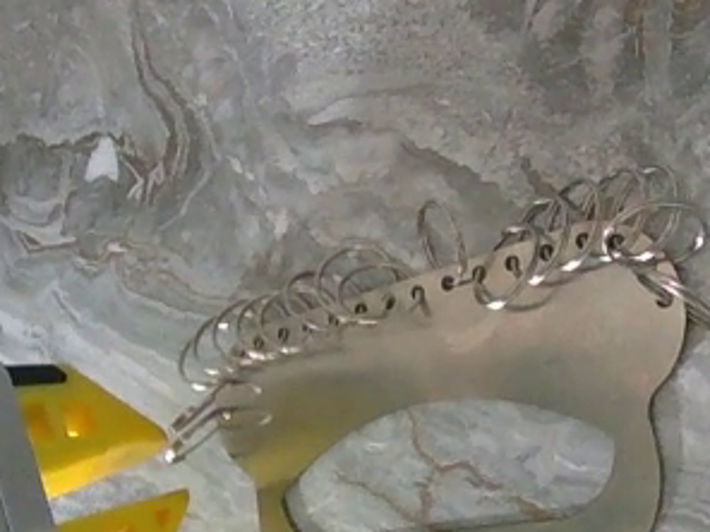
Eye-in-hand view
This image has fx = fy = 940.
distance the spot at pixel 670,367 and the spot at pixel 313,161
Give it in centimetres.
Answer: About 12.9 centimetres
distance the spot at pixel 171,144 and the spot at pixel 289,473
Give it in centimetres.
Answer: About 12.7 centimetres
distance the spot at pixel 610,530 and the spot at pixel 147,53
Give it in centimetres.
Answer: About 24.1 centimetres
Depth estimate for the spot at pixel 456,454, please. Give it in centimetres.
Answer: About 24.0 centimetres
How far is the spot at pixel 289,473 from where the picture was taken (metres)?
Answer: About 0.276 metres
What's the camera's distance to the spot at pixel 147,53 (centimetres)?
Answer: About 35.5 centimetres
